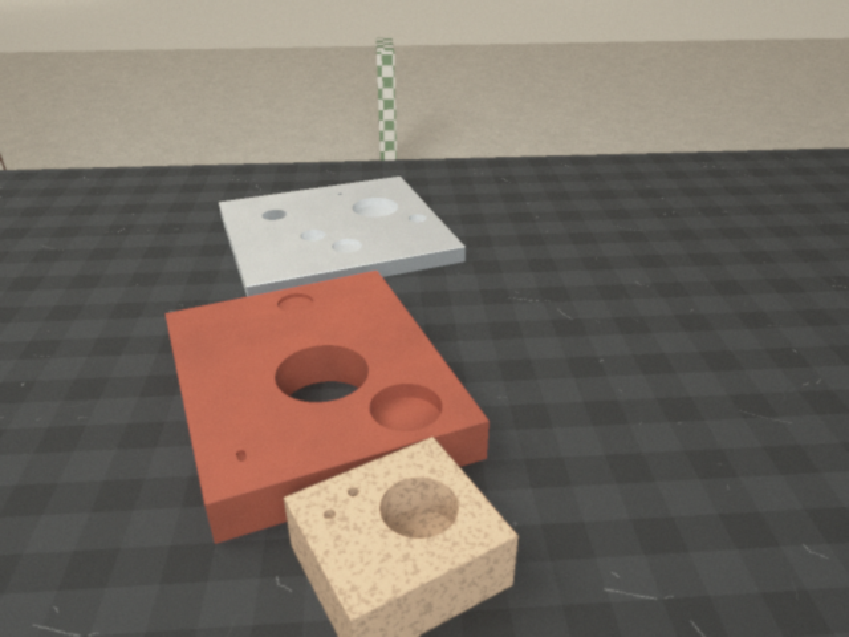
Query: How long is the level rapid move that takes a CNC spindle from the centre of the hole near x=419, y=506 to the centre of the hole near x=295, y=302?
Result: 195 millimeters.
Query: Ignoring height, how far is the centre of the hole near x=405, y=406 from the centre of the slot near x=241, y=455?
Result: 87 millimeters.
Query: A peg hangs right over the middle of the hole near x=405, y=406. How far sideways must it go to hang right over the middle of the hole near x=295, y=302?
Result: 128 millimeters.
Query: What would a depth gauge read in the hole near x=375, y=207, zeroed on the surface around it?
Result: 8 millimeters.
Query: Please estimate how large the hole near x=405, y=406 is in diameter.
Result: 39 millimeters.
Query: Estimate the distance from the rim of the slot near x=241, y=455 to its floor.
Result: 3 millimeters.
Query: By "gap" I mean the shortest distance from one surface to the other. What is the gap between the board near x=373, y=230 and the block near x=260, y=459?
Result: 34 millimeters.
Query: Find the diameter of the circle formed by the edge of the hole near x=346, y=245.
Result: 24 millimeters.
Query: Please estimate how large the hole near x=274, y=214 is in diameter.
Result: 22 millimeters.
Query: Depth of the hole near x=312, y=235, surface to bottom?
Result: 5 millimeters.
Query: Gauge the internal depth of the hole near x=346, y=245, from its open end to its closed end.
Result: 4 millimeters.
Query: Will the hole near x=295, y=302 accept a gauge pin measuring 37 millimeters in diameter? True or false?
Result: False.
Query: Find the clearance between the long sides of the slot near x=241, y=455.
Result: 4 millimeters.
